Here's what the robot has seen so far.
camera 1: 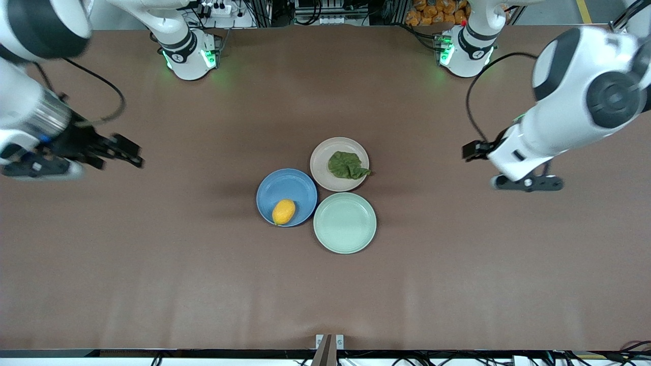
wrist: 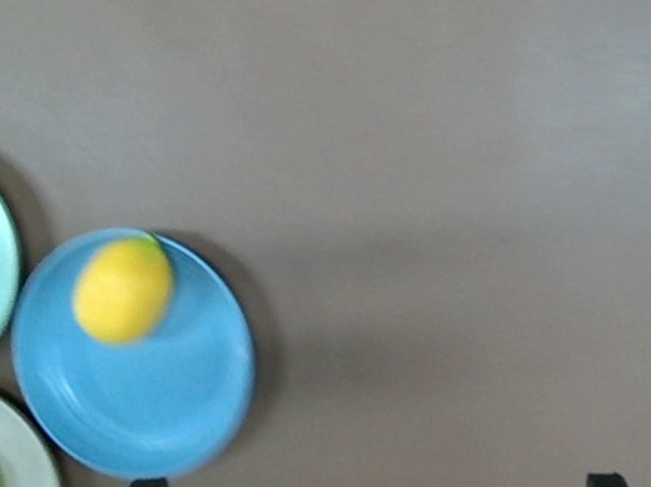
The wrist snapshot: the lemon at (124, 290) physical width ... 63 millimetres.
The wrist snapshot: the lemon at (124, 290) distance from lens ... 505 millimetres.
